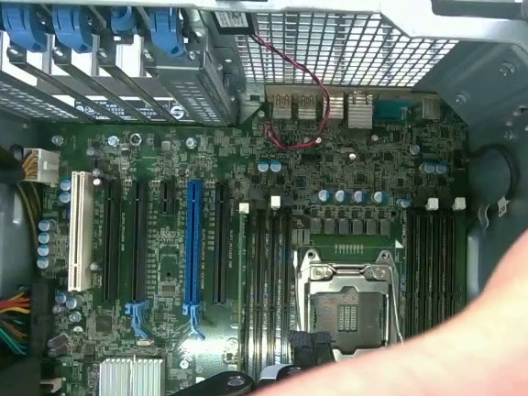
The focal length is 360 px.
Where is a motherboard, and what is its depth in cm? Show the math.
Location: (223, 241)
Edges: (43, 275), (464, 250)
Apparent size = √((464 - 43)² + (275 - 250)²) = 422 px
Real size ≈ 31.8 cm
Depth = focal length · real size / apparent size = 360 · 31.8 / 422 = 27.1 cm
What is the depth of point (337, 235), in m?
0.274
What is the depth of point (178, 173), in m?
0.271
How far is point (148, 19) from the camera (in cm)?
15.5
